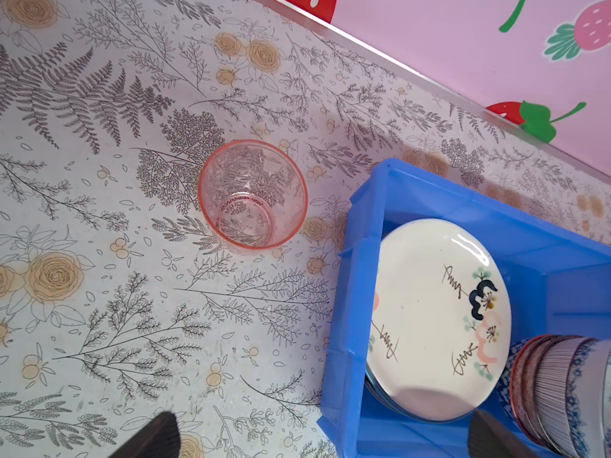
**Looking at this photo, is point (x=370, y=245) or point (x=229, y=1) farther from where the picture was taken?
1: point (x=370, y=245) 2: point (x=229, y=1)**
2

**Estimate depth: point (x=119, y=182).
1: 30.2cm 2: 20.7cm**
1

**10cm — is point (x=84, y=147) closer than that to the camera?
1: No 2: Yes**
1

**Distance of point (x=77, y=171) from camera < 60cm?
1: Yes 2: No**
1

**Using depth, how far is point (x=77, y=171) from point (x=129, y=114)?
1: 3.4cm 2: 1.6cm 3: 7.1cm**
3

